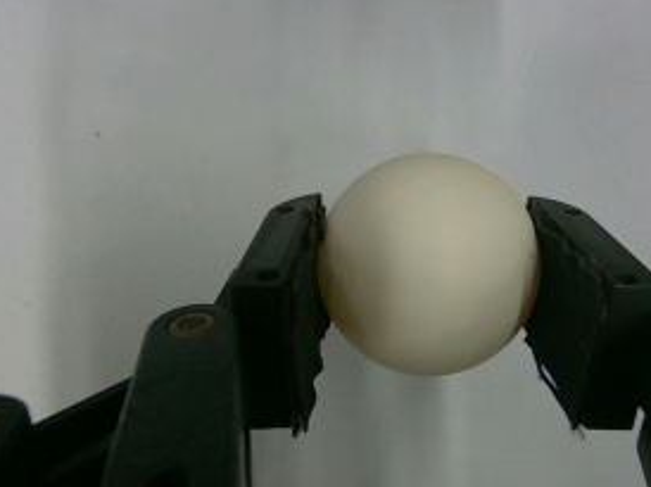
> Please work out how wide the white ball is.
3.4 centimeters
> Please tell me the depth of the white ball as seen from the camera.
7.3 centimeters
